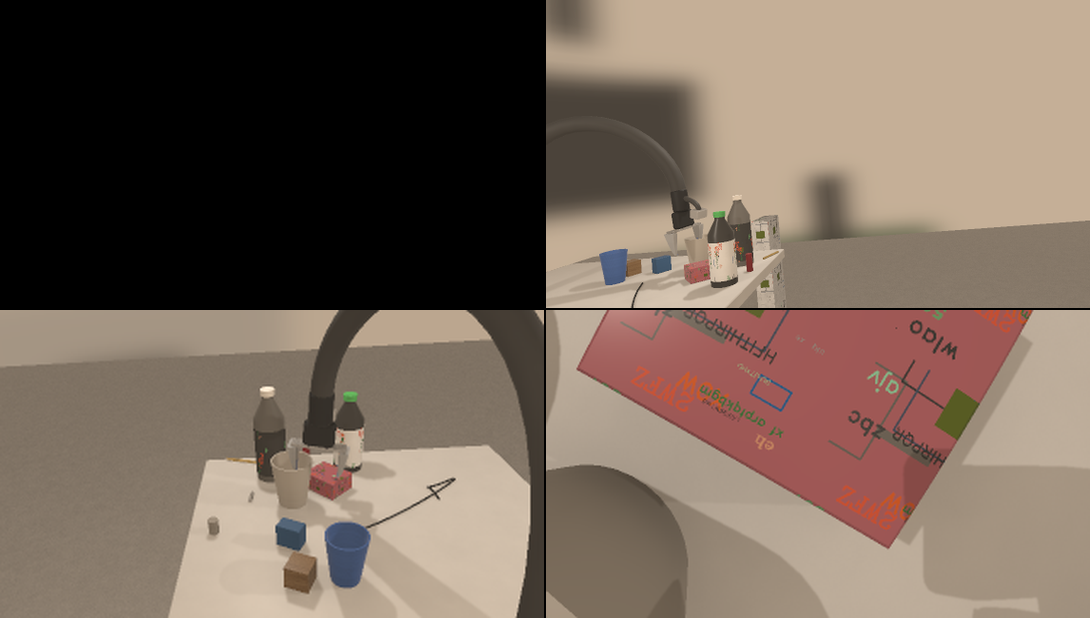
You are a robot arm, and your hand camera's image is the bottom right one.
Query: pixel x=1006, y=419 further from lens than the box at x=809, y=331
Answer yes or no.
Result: yes
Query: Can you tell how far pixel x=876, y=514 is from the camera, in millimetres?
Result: about 127 mm
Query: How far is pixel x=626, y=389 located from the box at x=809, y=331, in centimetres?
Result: about 4.1 cm
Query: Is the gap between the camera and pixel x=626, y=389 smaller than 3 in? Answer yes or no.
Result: no
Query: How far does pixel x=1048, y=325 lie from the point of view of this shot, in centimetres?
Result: about 16.2 cm
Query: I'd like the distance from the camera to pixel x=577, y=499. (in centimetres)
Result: about 10.6 cm
